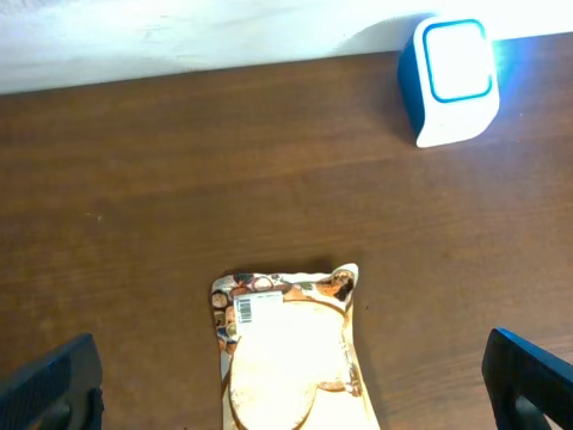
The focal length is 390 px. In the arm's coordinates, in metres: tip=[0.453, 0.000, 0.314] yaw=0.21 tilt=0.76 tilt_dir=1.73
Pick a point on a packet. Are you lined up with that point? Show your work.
Packet: at (289, 368)
Going straight down, the gripper lands at: (276, 340)
Error right in the image ~ 0.014 m
Error up in the image ~ -0.026 m
Image right, in the arm's axes = (cos(yaw), sin(yaw)) = (cos(0.21), sin(0.21)) = (0.978, 0.208)
Image up, in the arm's axes = (-sin(yaw), cos(yaw)) = (-0.208, 0.978)
Move = error right * image right + error up * image up = 0.014 * (0.978, 0.208) + (-0.026) * (-0.208, 0.978) = (0.019, -0.023) m
Target = tip + move = (0.453, 0.000) + (0.019, -0.023) = (0.472, -0.023) m
Length of the move = sqrt(0.019**2 + (-0.023)**2) = 0.030 m
Lined up (within 0.02 m)? 0.030 >= 0.02, so no
